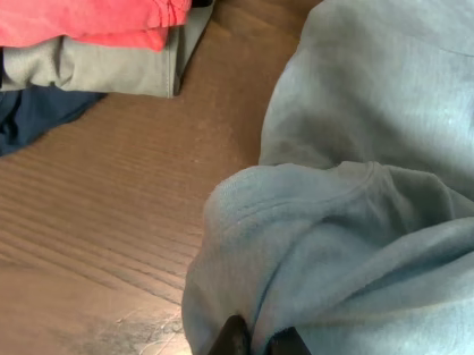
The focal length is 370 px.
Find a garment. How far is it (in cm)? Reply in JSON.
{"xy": [68, 64], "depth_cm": 20.3}
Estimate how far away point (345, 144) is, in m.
0.215
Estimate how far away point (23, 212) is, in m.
0.240
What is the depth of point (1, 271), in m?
0.238
